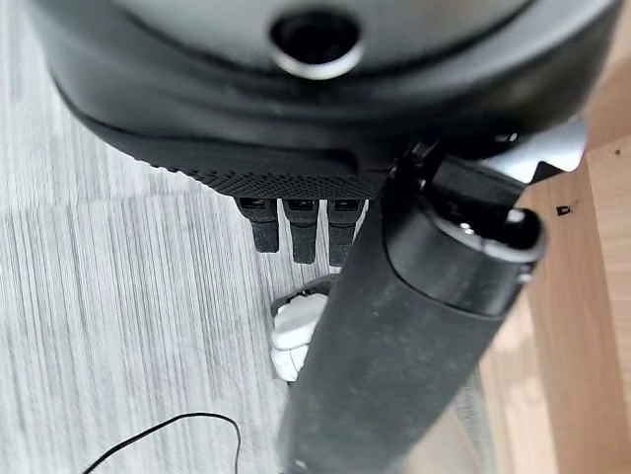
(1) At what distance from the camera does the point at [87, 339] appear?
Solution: about 60.8 cm
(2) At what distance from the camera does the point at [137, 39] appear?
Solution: about 4.9 cm
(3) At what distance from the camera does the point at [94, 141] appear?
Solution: about 62.6 cm
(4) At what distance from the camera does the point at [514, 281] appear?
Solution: about 6.0 cm
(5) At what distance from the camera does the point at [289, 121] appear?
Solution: about 6.0 cm
